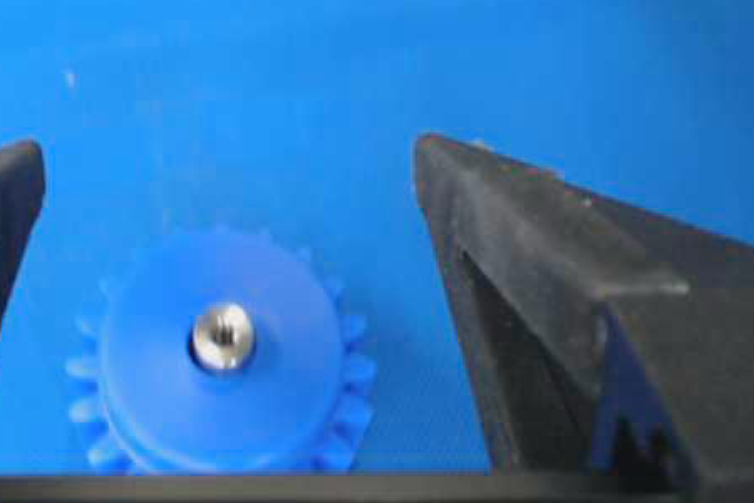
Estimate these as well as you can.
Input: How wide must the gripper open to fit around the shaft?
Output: 1.2 centimeters
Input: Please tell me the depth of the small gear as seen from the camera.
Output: 20.1 centimeters
